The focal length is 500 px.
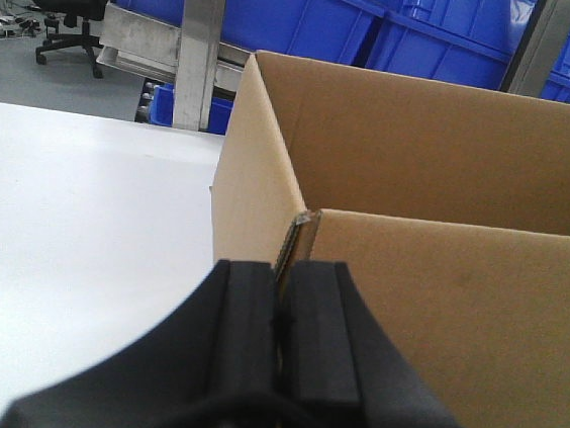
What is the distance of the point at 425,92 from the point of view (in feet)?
1.549

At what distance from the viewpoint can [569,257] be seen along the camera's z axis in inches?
9.12

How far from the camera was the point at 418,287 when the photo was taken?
221 millimetres

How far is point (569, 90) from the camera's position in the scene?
40.35 inches

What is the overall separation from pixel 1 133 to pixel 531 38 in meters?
0.880

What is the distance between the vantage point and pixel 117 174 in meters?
0.680

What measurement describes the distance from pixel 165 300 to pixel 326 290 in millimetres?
393

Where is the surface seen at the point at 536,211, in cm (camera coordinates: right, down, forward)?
(27.4, -0.3, 55.9)

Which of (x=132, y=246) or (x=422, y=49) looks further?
(x=422, y=49)

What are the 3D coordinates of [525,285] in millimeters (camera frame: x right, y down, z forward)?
(109, 32, 233)

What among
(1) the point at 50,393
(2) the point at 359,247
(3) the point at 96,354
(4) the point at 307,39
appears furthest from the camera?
(4) the point at 307,39

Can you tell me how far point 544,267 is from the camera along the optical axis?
23.1 centimetres

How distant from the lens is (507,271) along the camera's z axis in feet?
0.748

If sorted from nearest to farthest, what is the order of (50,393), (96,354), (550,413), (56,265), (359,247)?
(50,393) → (359,247) → (550,413) → (96,354) → (56,265)

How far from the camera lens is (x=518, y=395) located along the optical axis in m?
0.270

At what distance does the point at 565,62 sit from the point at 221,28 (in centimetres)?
67.9

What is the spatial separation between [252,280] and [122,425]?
0.045m

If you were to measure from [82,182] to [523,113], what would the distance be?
514 millimetres

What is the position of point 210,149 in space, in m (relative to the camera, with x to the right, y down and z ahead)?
(-0.124, -0.108, 0.823)

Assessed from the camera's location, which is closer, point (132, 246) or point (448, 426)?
point (448, 426)

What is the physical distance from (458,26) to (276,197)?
2.710 feet

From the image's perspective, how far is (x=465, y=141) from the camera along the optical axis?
0.503 m

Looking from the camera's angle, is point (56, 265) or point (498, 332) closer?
point (498, 332)
